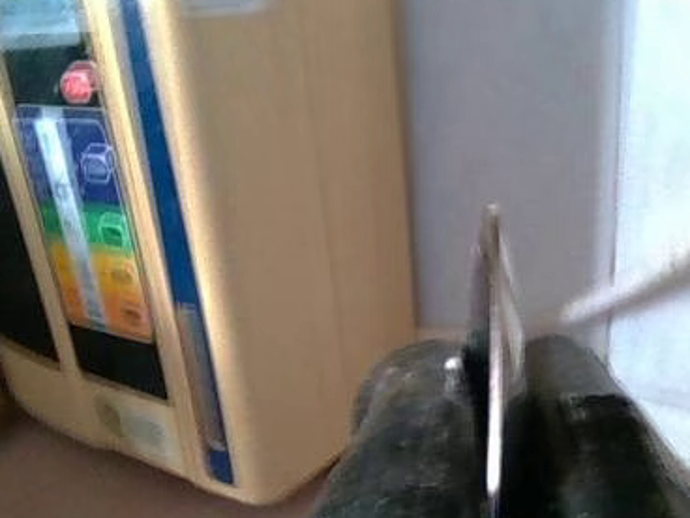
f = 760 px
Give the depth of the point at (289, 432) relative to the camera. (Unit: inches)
13.5
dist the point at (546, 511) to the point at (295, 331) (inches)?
11.0
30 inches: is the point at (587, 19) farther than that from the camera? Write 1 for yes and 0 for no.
0
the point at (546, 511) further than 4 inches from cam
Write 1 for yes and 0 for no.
0
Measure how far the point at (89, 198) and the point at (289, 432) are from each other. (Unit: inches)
5.3
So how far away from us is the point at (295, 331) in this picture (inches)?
13.3
